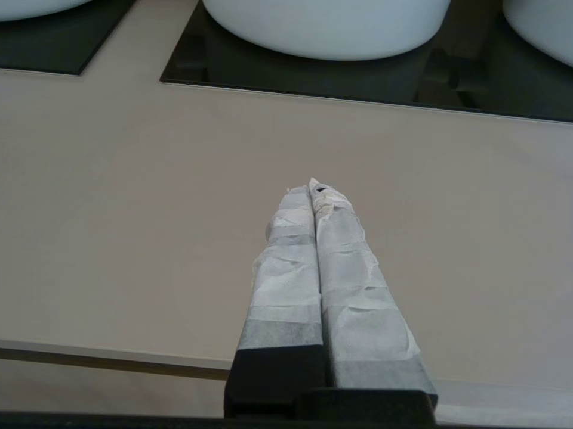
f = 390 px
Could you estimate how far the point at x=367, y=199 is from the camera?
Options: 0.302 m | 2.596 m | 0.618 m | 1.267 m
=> 0.302 m
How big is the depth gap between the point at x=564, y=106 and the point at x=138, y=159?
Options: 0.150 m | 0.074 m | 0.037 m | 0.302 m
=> 0.074 m
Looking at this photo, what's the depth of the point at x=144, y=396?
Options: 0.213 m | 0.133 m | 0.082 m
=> 0.213 m
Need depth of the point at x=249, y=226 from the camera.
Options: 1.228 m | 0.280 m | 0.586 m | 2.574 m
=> 0.280 m
